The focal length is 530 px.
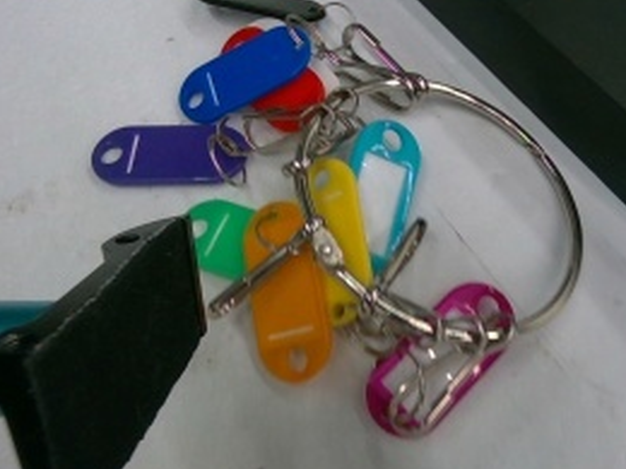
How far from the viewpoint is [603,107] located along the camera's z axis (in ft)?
0.46

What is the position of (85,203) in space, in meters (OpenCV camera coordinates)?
(-0.068, -0.010, 0.170)

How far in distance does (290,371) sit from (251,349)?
14mm

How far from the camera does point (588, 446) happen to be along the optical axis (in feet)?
0.42

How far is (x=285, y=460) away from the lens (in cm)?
13.6

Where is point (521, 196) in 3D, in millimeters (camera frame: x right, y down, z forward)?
(66, -12, 159)

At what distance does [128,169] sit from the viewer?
17.1 cm

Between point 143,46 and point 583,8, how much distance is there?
0.17 m

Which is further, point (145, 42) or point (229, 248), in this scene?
point (145, 42)

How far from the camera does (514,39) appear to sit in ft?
0.52

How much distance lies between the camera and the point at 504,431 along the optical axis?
0.13 meters

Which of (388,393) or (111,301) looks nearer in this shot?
(111,301)

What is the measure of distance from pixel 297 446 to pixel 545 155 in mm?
115

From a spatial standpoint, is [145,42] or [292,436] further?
[145,42]

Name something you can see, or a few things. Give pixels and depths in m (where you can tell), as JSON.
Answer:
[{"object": "white mat", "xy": [27, 70], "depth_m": 0.194}, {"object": "black fob", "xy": [254, 1], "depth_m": 0.189}, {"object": "large metal ring", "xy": [554, 208]}]

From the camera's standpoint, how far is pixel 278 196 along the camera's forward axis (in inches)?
6.52

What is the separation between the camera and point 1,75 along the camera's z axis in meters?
0.19

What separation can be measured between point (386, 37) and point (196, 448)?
147mm
